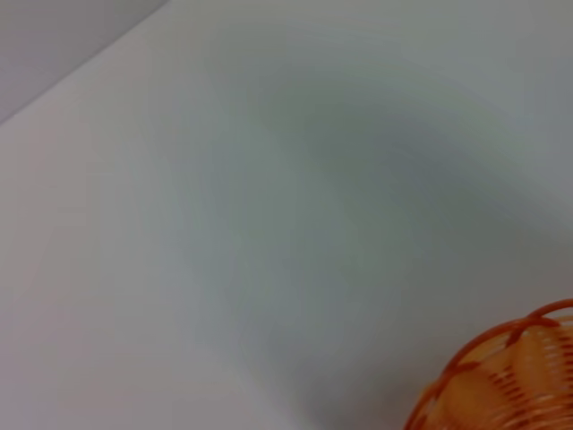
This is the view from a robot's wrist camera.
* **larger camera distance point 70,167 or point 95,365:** point 70,167
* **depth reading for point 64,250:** 0.26 m
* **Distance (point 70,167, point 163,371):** 0.12 m
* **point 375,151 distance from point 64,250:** 0.16 m
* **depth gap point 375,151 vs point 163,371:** 0.05 m
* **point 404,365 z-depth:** 0.23 m
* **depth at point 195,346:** 0.23 m
